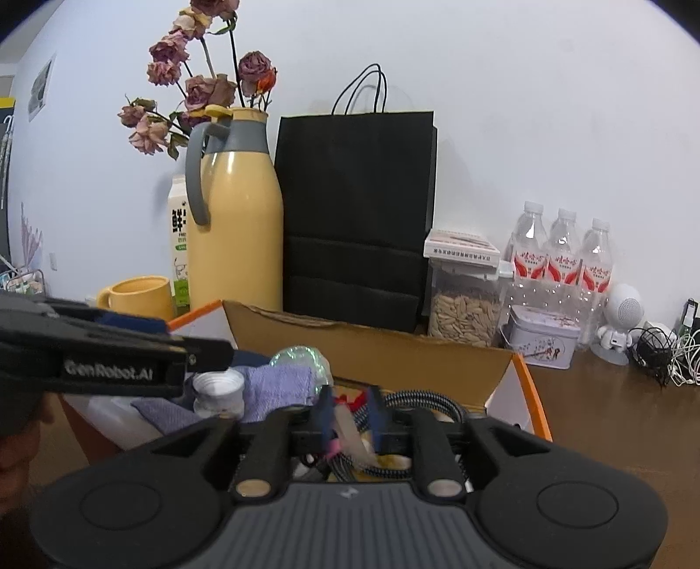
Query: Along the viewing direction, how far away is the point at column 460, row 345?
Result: In this image, the depth of the point at column 460, row 345 is roughly 29.2 centimeters.
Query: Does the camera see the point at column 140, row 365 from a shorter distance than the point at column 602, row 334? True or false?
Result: True
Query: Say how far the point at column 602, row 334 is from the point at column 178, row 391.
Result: In the real scene, the point at column 602, row 334 and the point at column 178, row 391 are separated by 60.8 centimeters, point to point.
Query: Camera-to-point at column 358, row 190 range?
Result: The scene depth at the point at column 358, row 190 is 44.4 centimeters.
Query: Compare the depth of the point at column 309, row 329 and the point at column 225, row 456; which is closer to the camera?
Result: Weighing the point at column 309, row 329 against the point at column 225, row 456 for camera distance, the nearer is the point at column 225, row 456.
